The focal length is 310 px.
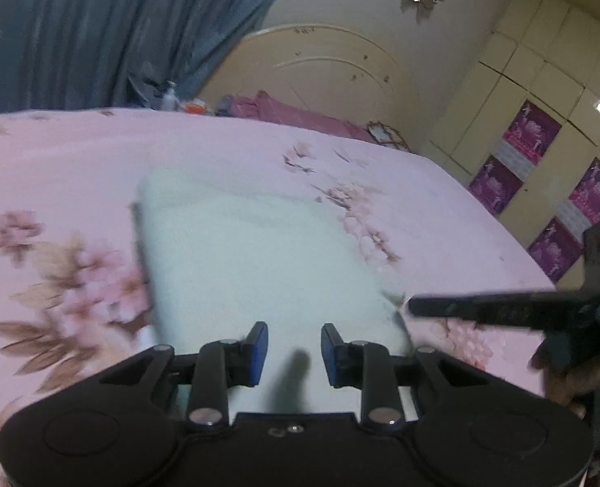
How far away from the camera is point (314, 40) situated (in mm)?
1386

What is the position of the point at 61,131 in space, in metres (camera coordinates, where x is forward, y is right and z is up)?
(0.264, -0.287, 0.140)

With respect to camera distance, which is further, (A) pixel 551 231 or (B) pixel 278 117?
(A) pixel 551 231

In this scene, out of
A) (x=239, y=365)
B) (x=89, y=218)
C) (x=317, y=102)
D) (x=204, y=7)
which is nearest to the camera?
(x=239, y=365)

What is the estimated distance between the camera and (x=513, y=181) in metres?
1.931

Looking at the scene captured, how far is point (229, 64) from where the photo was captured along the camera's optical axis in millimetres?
1292

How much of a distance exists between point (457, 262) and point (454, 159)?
2293mm

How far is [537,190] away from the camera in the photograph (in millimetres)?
1781

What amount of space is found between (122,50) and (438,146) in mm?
2466

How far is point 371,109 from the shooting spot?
1916 millimetres

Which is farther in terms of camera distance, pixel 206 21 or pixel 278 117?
pixel 278 117

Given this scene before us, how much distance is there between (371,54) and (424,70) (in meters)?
0.548

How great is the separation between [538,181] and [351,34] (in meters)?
1.722

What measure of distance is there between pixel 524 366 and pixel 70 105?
5.498ft

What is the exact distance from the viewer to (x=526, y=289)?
20.52 inches

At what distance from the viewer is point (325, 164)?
497 millimetres

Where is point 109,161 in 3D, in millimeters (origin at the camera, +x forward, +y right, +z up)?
(267, -200, 88)

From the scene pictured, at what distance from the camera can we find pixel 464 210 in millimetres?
685

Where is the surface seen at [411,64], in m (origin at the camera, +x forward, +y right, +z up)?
(1.766, 0.782, 1.268)

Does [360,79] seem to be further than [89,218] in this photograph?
Yes

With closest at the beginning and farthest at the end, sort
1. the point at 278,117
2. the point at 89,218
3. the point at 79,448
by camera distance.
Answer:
the point at 79,448, the point at 89,218, the point at 278,117

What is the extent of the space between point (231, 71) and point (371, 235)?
4.395 feet

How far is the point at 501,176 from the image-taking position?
6.600ft
